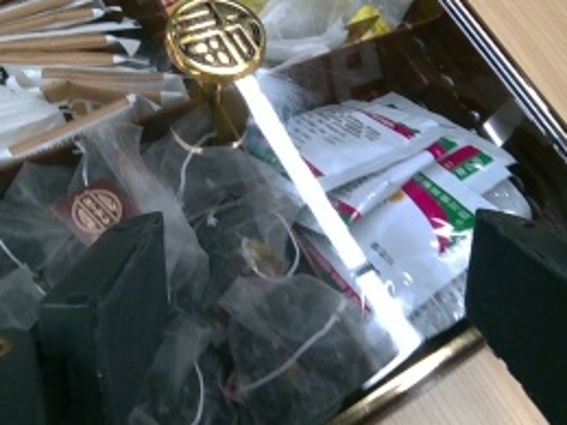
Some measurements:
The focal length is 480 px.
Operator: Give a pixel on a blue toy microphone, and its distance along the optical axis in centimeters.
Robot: Not in this picture.
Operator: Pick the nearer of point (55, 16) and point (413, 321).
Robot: point (413, 321)
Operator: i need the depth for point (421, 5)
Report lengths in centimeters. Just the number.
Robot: 23.3
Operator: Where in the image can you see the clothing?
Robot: Not found.
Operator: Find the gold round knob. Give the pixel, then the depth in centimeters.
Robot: (216, 38), 15.3 centimeters
